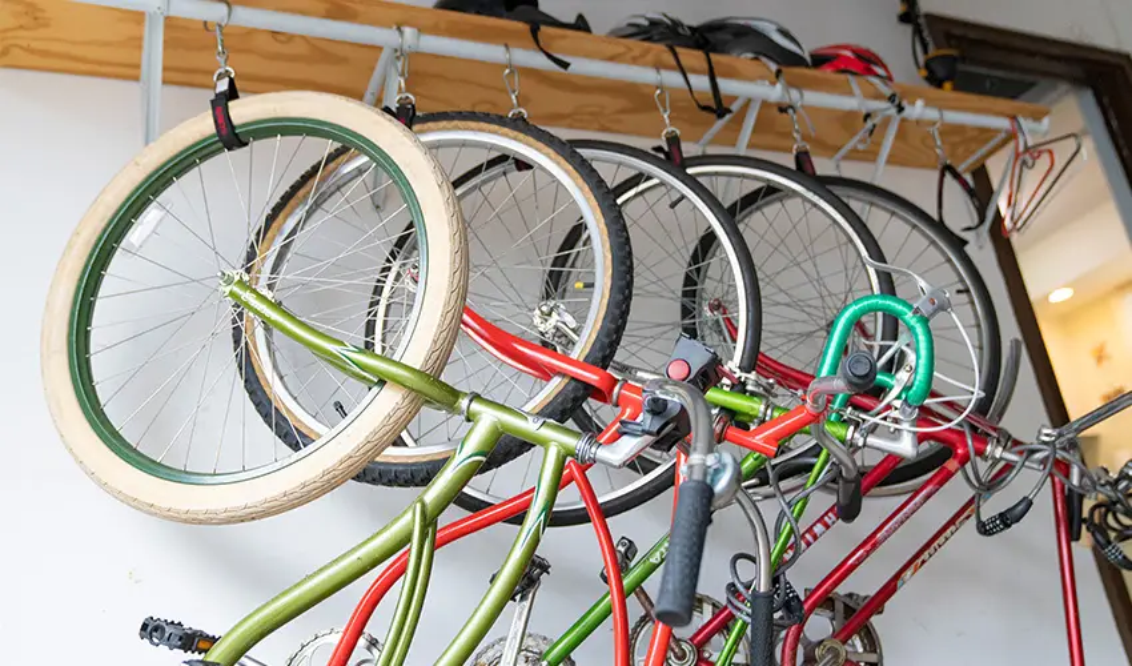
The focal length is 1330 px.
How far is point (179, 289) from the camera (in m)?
2.234
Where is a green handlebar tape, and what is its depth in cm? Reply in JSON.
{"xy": [904, 319], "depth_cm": 168.0}
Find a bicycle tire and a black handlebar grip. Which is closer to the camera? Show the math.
Bicycle tire: at (129, 216), depth ≈ 190.0 cm
Black handlebar grip: at (685, 554), depth ≈ 129.7 cm
Depths: 129.7 < 190.0
Closer to the camera: black handlebar grip
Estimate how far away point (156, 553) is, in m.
2.083
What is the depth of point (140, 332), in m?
2.181
